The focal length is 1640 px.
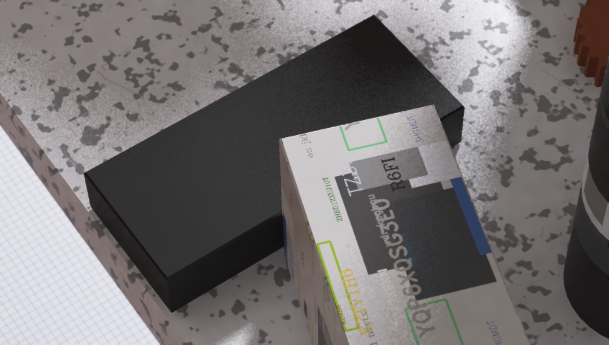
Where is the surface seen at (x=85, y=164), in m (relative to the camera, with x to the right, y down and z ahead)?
(-0.091, -0.003, 0.683)

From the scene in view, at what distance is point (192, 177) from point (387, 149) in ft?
0.313

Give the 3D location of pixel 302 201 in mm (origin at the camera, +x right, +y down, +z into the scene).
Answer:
(-1, 10, 575)

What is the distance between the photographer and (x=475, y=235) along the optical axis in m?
0.566

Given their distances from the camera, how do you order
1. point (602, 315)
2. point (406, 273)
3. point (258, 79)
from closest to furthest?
point (406, 273) → point (602, 315) → point (258, 79)

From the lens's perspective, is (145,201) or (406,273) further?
(145,201)

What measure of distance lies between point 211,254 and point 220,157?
0.046 m

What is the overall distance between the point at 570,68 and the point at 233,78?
14.6 centimetres

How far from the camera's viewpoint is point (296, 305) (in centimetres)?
64.1

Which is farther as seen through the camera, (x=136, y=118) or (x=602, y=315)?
(x=136, y=118)

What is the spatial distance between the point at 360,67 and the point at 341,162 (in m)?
0.103

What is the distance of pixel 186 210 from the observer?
638 mm

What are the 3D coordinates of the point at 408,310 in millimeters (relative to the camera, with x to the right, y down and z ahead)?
(35, 46, 549)

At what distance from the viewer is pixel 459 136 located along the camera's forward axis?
682 mm

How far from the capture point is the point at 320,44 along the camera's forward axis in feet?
2.254

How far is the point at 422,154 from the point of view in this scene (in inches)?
23.11

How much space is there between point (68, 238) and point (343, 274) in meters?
1.191

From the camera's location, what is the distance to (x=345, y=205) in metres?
0.574

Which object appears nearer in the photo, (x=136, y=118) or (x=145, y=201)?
(x=145, y=201)

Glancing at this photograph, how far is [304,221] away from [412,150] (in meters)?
0.048

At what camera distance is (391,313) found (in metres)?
0.548

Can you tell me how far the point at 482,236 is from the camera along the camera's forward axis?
566mm

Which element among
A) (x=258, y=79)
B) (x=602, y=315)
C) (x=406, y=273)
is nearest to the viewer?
(x=406, y=273)
